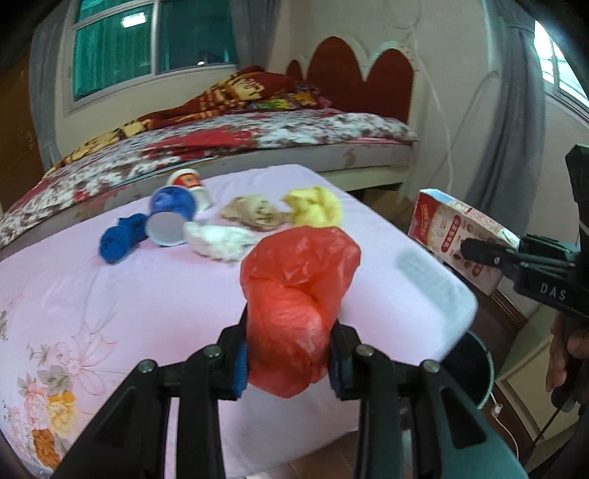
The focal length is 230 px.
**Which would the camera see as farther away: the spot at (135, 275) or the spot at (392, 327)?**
The spot at (135, 275).

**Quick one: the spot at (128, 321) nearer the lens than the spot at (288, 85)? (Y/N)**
Y.

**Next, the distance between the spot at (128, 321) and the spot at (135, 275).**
78 mm.

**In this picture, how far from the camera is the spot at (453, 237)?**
162 mm.

